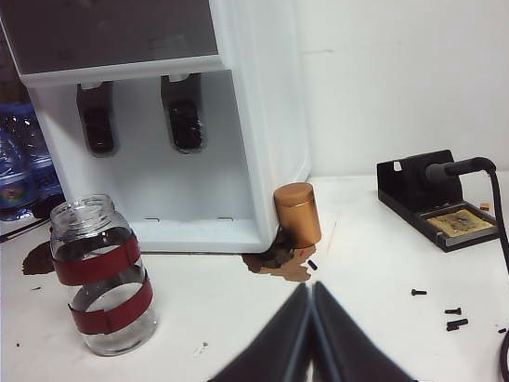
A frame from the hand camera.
Prompt: What's the camera depth reading for the bottle at x=96, y=252? Report lengths in mm.
Response: 325

Prompt: How long is the bottle at x=96, y=252 at its longest point? Report lengths in mm.
Response: 136

